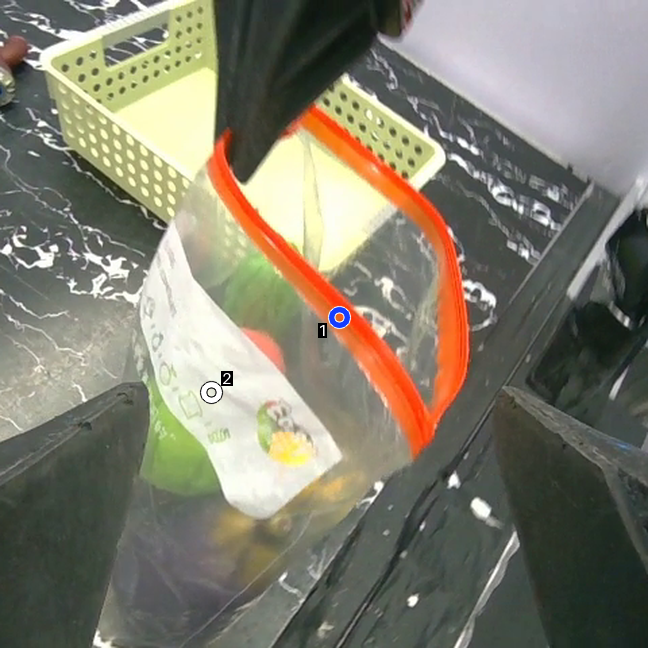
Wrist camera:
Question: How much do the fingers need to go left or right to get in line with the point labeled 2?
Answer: left: 4.0 cm

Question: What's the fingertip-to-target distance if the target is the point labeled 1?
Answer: 3.9 cm

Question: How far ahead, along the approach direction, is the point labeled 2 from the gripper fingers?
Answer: 3.8 cm

